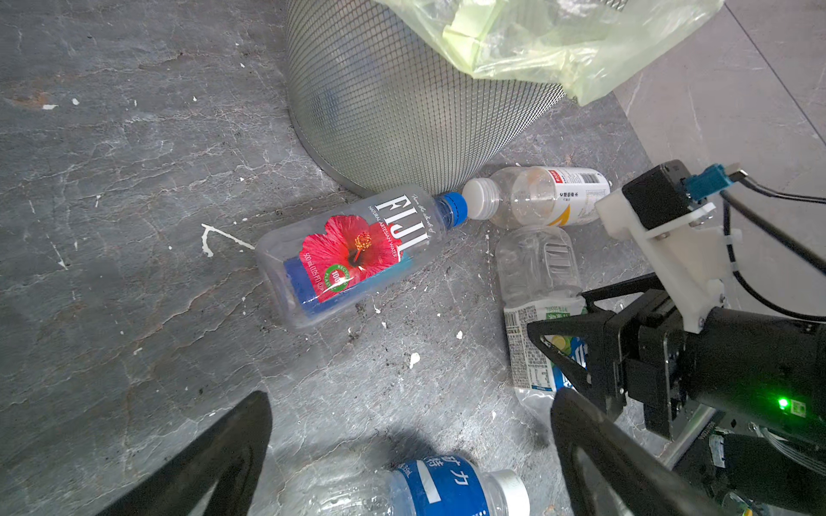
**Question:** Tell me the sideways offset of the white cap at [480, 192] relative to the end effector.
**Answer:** right: 6.8 cm

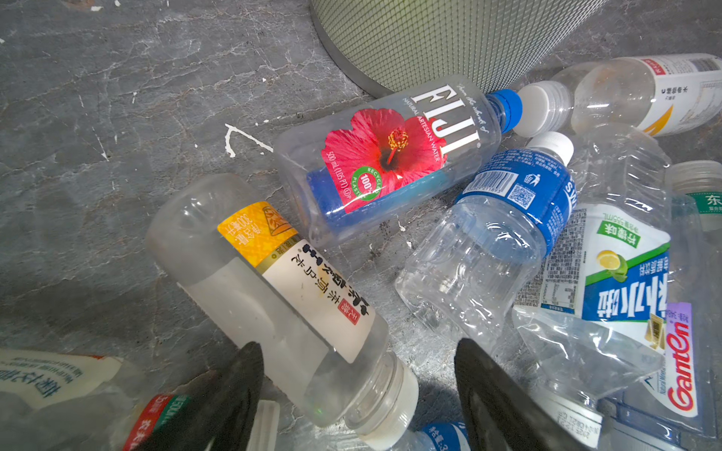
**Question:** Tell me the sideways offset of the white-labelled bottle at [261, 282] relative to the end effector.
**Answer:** left: 4.5 cm

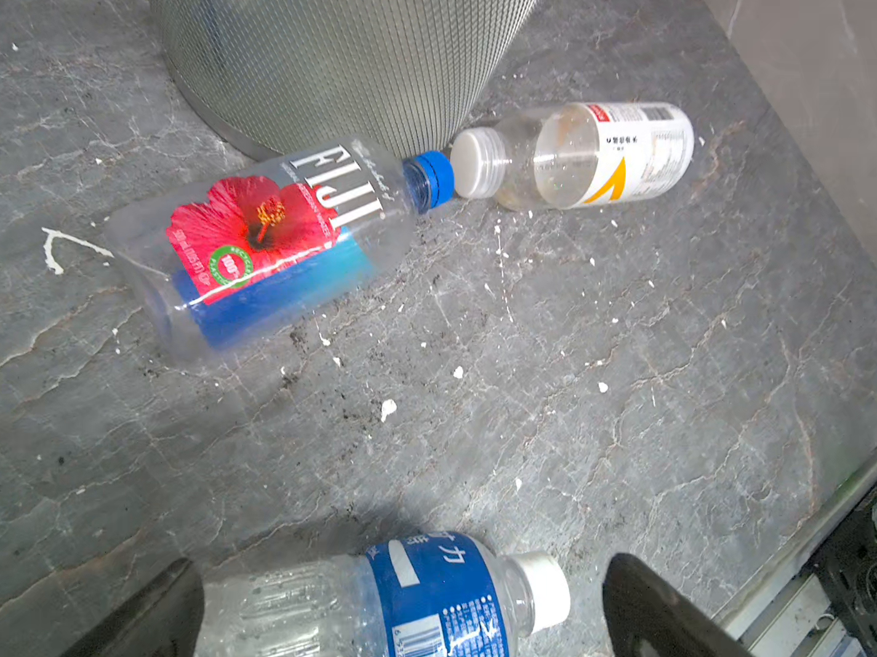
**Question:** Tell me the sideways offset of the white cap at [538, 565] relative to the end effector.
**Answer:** right: 6.2 cm

